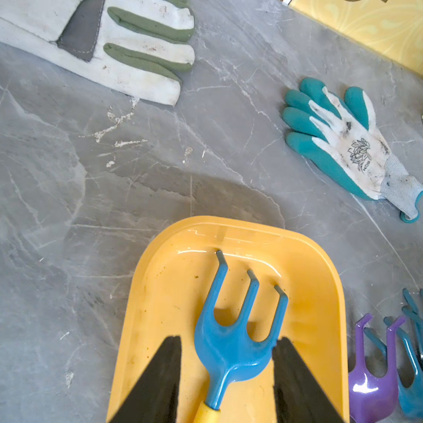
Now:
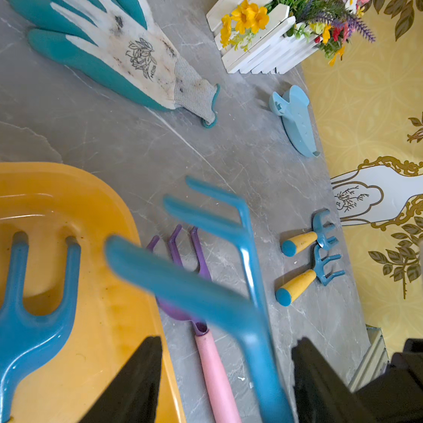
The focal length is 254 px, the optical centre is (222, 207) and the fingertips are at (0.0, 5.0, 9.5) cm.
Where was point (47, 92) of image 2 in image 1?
[287, 174]
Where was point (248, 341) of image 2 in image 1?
out of view
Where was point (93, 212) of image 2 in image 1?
[302, 275]
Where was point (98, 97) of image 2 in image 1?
[318, 181]
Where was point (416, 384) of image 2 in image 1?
out of view
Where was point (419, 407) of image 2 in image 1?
out of view
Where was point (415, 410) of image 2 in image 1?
out of view
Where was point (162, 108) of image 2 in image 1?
[366, 197]
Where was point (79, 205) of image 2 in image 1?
[295, 266]
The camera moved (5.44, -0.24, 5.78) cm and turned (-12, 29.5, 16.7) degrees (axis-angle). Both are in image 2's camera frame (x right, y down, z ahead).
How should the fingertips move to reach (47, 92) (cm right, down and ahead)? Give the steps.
In image 1: (287, 174)
Lens distortion: small
Corrected for the turn = (287, 174) rotated by (12, -29.5, -16.7) degrees = (133, 117)
Disparity in x = 133 - 47 = 86 px
Pixels from centre = 133 - 222 = -89 px
Depth = (focal length * move right - pixels from centre * move ahead) / disparity = (254 * 5.44 - (-89) * 5.78) / 86 = (1381.76 - (-514.42)) / 86 = 1896.18 / 86 = 22.0 cm
Right of the camera ~ -15.2 cm
Down from the camera ~ -9.3 cm
Offset = (right, down, depth) - fingertips = (-15.2, -9.3, 22.0) - (0.0, 5.0, 9.5) = (-15.2, -14.3, 12.5) cm
Between the fingers? no
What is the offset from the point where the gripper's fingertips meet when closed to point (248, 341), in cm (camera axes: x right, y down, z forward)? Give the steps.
In image 1: out of view, so can't triangulate
Estimated depth ~ 6.5 cm
Right of the camera ~ 0.7 cm
Down from the camera ~ 3.2 cm
Offset = (right, down, depth) - fingertips = (0.7, 3.2, 6.5) - (0.0, 5.0, 9.5) = (0.7, -1.8, -3.0) cm
Between the fingers? no
